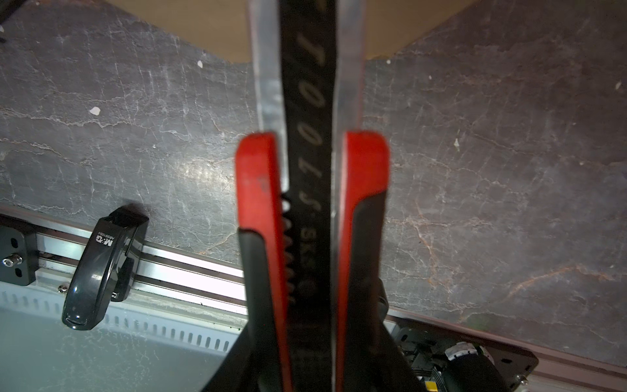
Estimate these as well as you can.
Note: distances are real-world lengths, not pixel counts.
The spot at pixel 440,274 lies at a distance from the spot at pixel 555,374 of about 255 millimetres.
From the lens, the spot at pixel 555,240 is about 239 millimetres away.
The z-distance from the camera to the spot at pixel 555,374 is 309 millimetres.
